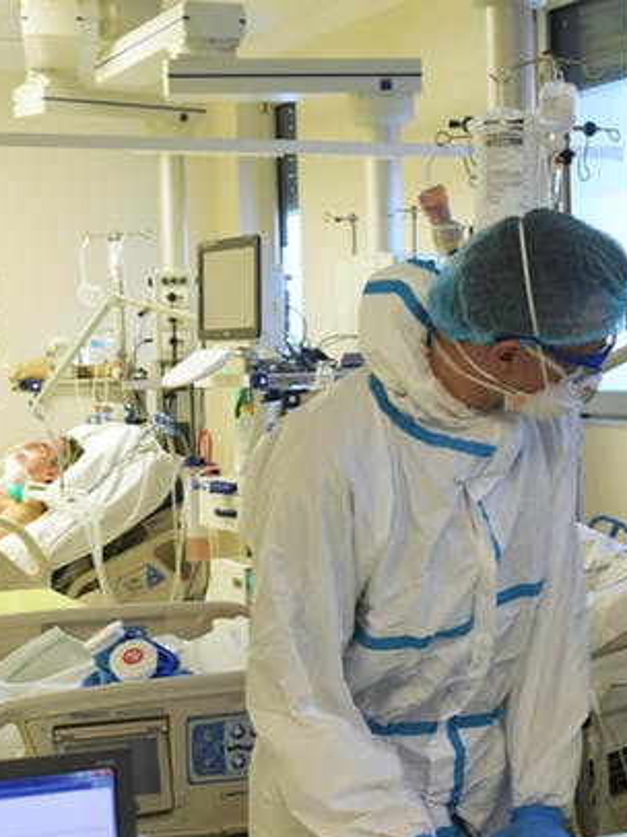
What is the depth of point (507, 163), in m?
2.492
